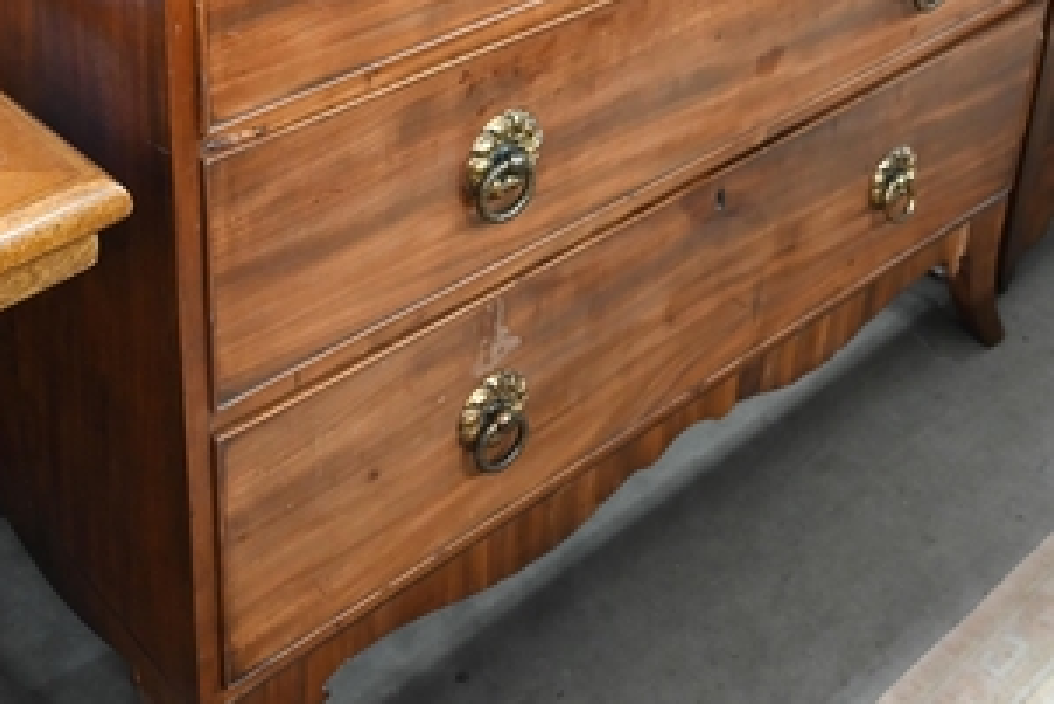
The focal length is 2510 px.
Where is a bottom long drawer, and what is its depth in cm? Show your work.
Location: (597, 341)
Edges: (225, 579), (1031, 75)
Apparent size = sqrt((1031 - 225)**2 + (579 - 75)**2) = 951 px
Real size ~ 72.4 cm
Depth = focal length * real size / apparent size = 2510 * 72.4 / 951 = 191.1 cm
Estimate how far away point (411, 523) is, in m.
1.819
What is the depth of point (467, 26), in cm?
165.9
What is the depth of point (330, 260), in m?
1.649
